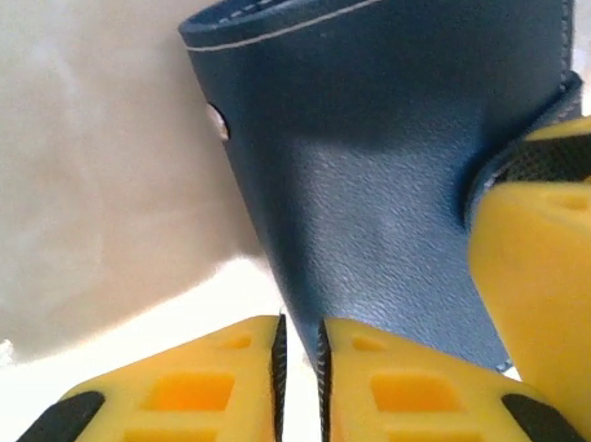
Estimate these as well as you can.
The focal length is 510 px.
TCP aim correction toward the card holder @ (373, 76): right: 0.4 in, up: 1.8 in
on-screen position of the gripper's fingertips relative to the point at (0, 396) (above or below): above
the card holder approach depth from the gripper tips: 0.5 in
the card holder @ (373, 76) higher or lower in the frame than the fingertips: higher
